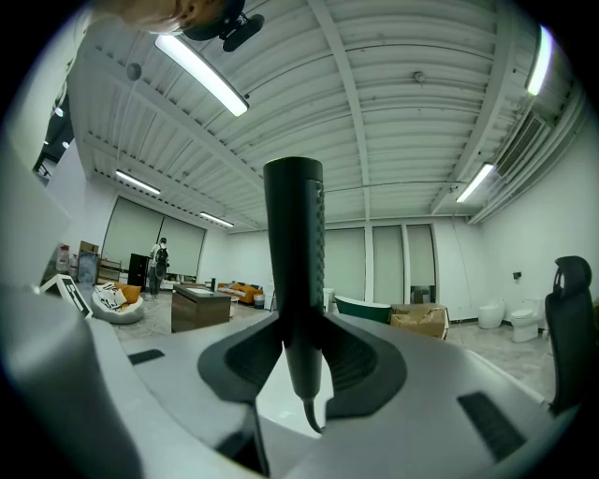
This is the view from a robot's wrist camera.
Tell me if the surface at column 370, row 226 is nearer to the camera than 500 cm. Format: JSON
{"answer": true}
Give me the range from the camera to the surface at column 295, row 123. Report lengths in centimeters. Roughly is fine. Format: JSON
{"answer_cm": 154}
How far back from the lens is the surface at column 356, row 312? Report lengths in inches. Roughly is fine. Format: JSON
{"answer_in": 109}
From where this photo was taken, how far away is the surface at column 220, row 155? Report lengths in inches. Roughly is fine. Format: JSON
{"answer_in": 71}
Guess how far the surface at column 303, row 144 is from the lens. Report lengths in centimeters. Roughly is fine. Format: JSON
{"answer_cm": 186}
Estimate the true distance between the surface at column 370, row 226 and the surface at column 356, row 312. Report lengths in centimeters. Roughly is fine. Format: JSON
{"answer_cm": 236}
